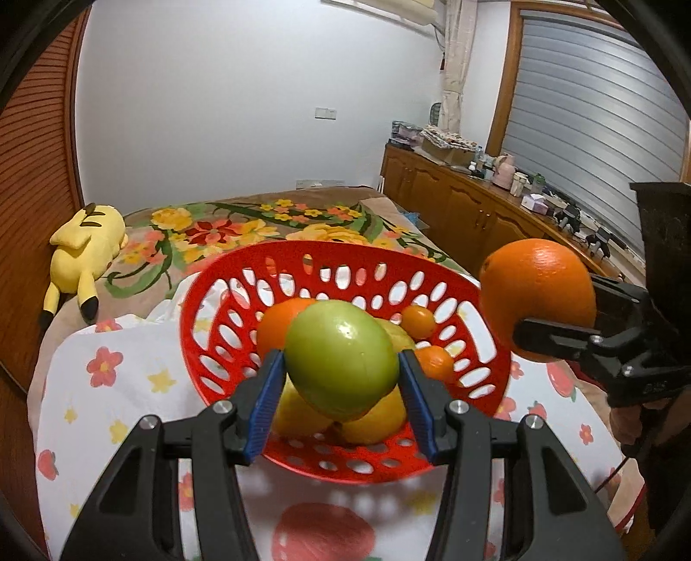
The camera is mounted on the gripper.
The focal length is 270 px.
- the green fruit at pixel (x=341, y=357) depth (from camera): 10 centimeters.
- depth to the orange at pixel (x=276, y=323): 20 centimeters.
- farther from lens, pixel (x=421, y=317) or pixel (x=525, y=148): Pixel (x=525, y=148).
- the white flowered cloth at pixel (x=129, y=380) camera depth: 20 centimeters.
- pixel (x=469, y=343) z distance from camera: 22 centimeters.
